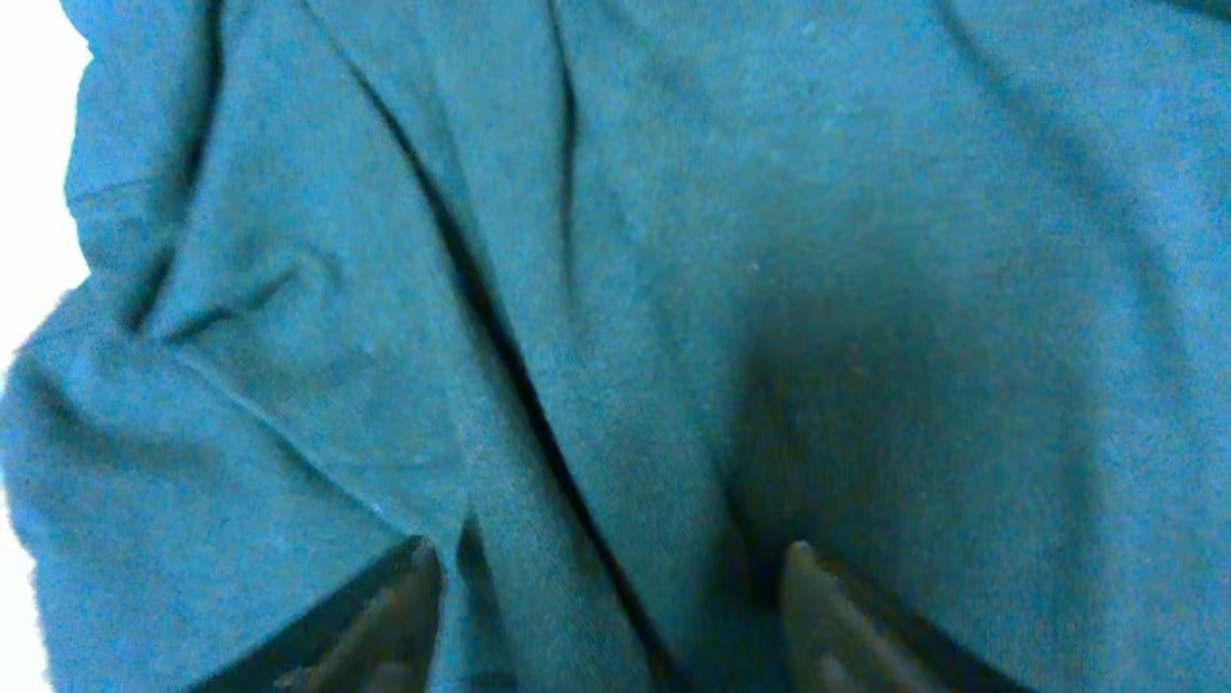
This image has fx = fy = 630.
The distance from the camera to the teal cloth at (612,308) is ninety-three millimetres.
